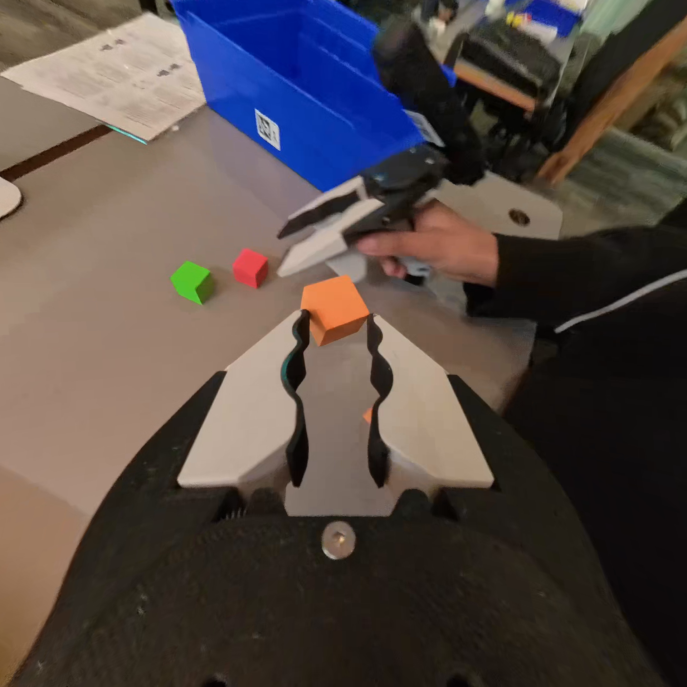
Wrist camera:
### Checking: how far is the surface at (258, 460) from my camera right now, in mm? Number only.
67

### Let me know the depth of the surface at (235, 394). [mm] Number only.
86

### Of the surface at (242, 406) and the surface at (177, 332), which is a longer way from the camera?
surface at (177, 332)

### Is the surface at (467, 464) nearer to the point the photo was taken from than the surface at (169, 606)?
nope

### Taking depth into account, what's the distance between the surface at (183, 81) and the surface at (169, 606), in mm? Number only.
622

